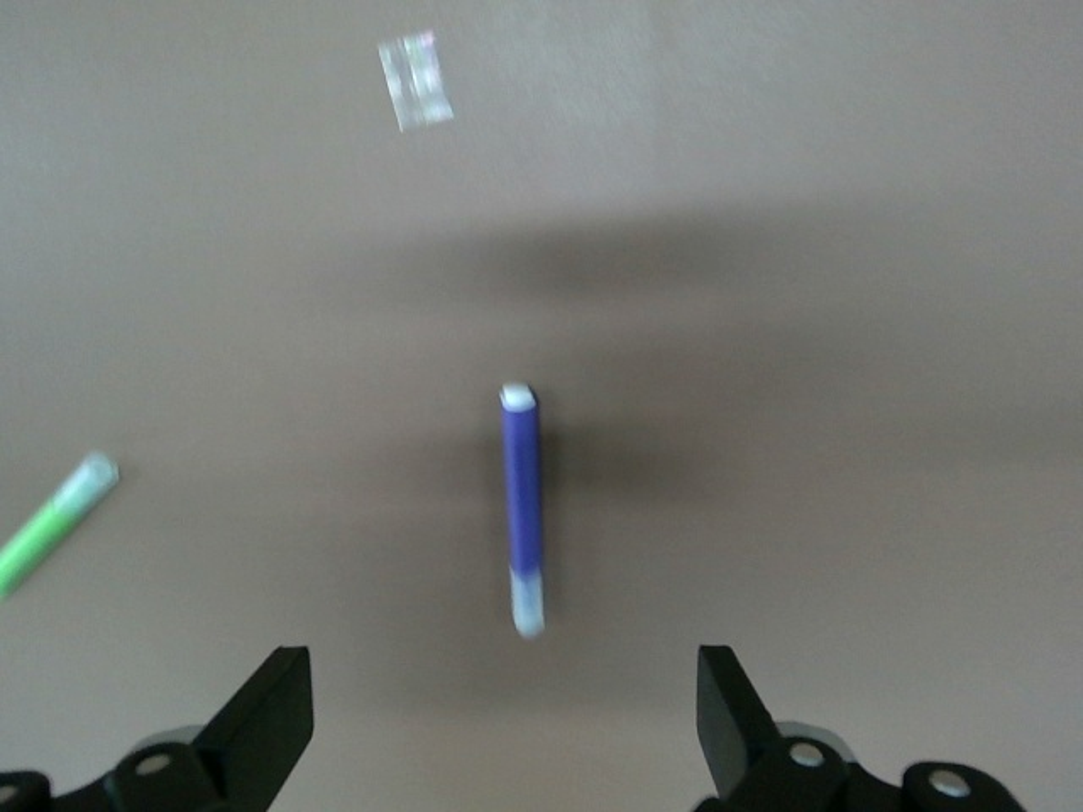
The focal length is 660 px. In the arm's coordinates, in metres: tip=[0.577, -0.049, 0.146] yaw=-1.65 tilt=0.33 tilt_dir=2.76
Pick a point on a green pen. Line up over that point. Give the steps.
Green pen: at (92, 481)
Where the gripper would land: (557, 416)
Error right in the image ≈ -0.243 m
Error up in the image ≈ -0.039 m
Image right, in the arm's axes = (cos(yaw), sin(yaw)) = (cos(-1.65), sin(-1.65)) = (-0.079, -0.997)
Image up, in the arm's axes = (-sin(yaw), cos(yaw)) = (0.997, -0.079)
Move = error right × image right + error up × image up = -0.243 × (-0.079, -0.997) + (-0.039) × (0.997, -0.079) = (-0.020, 0.245) m
Goal = tip + move = (0.577, -0.049) + (-0.020, 0.245) = (0.557, 0.196) m
Length of the move = √((-0.020)² + 0.245²) = 0.246 m
Lined up before moving (within 0.02 m)? 0.246 ≥ 0.02, so no
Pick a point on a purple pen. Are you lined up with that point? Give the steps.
Purple pen: at (516, 398)
Where the gripper would land: (557, 416)
Error right in the image ≈ -0.017 m
Error up in the image ≈ 0.012 m
Image right, in the arm's axes = (cos(yaw), sin(yaw)) = (cos(-1.65), sin(-1.65)) = (-0.079, -0.997)
Image up, in the arm's axes = (-sin(yaw), cos(yaw)) = (0.997, -0.079)
Move = error right × image right + error up × image up = -0.017 × (-0.079, -0.997) + 0.012 × (0.997, -0.079) = (0.013, 0.016) m
Goal = tip + move = (0.577, -0.049) + (0.013, 0.016) = (0.590, -0.033) m
Length of the move = √(0.013² + 0.016²) = 0.021 m
Lined up (within 0.02 m)? 0.021 ≥ 0.02, so no
